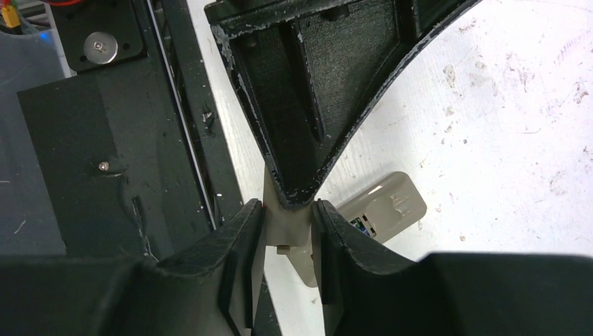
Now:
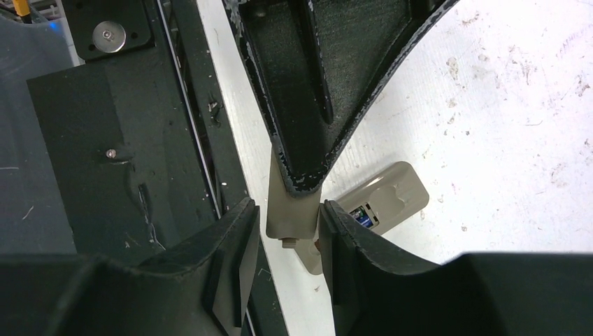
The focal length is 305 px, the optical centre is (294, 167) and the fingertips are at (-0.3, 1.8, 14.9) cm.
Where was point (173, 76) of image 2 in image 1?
[166, 86]
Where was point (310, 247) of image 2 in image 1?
[306, 260]
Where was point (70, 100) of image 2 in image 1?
[62, 112]
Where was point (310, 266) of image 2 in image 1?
[306, 278]
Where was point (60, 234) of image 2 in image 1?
[52, 248]
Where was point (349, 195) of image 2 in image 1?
[345, 206]
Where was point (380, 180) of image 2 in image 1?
[377, 190]
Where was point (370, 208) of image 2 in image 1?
[366, 219]
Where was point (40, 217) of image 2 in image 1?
[32, 231]
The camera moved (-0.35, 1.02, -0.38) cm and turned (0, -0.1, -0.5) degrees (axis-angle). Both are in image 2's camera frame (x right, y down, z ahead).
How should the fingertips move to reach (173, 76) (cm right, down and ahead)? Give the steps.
In image 1: (166, 86)
Lens distortion: small
With the camera's turn undone = (166, 86) rotated by (0, 0.1, 0.5) degrees = (167, 85)
Shift in y = 85 - 76 = 9 px, too small to triangulate
Depth by eye: about 28.9 cm
Right of the camera: about -11.6 cm
Down from the camera: about -8.7 cm
From the fingertips = (right, down, depth) - fingertips = (-11.6, -8.7, 28.9) - (-0.3, 1.8, 14.9) = (-11.3, -10.5, 14.0) cm
Would the fingertips close on that exact spot? no
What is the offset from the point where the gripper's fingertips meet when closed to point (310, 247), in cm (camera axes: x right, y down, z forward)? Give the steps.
In image 1: (306, 260)
Lens distortion: small
With the camera's turn undone = (306, 260) rotated by (0, 0.1, 0.5) degrees = (306, 260)
Shift in y = 260 - 247 = 13 px
Pixels from centre = 260 - 167 = 93 px
Depth = (focal length * move down - pixels from centre * move ahead) / shift = (305 * 1.02 - 93 * (-0.38)) / 13 = (311.1 - (-35.34)) / 13 = 346.44 / 13 = 26.6 cm
Right of the camera = (x - centre x) * depth / focal length = (310 - 294) * 26.6 / 305 = 1.4 cm
Down from the camera = (y - centre y) * depth / focal length = (247 - 167) * 26.6 / 305 = 7.0 cm
From the fingertips = (right, down, depth) - fingertips = (1.4, 7.0, 26.6) - (-0.3, 1.8, 14.9) = (1.7, 5.2, 11.7) cm
Would the fingertips close on that exact spot? no
